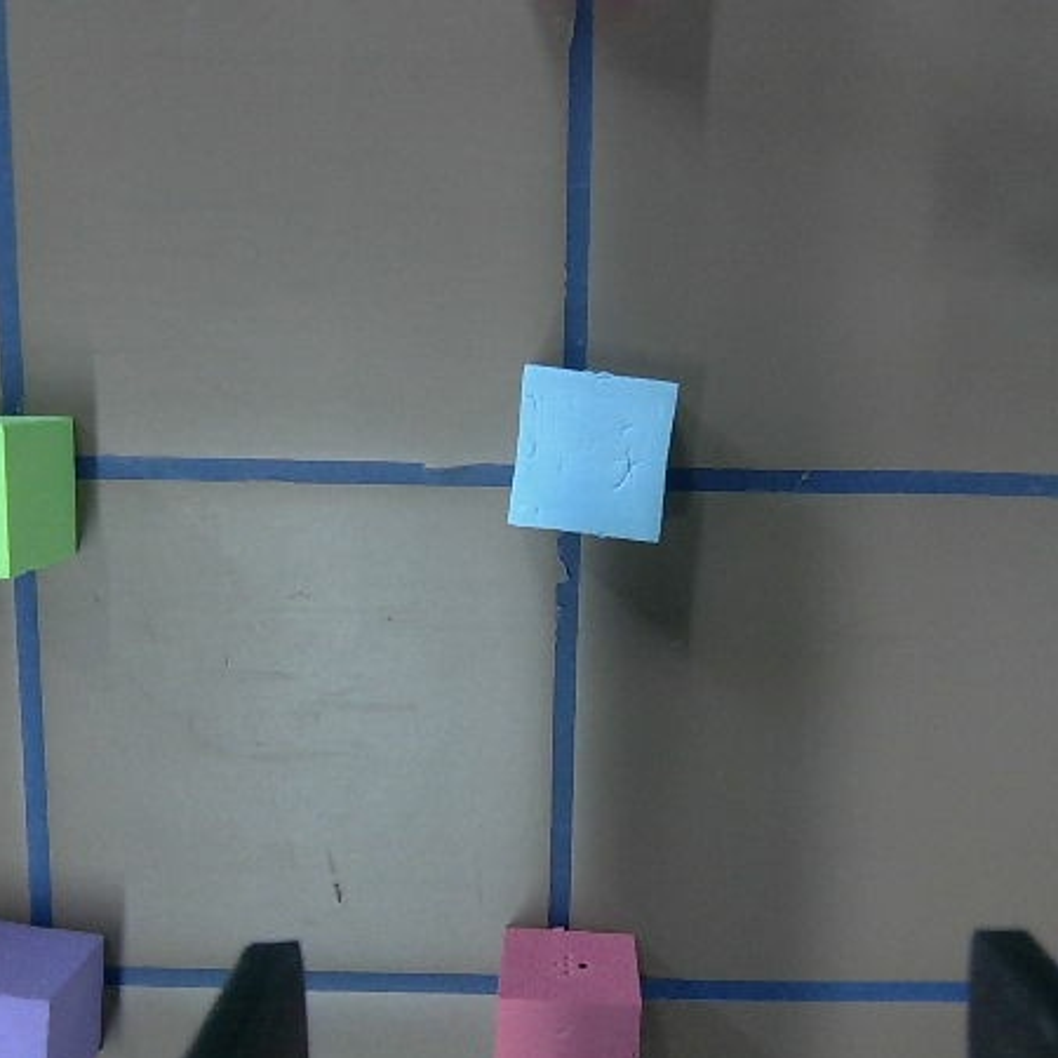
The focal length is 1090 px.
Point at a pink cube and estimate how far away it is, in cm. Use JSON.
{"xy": [572, 988], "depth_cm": 45.7}
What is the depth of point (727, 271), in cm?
45.6
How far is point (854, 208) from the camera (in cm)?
45.2
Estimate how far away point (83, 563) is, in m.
0.48
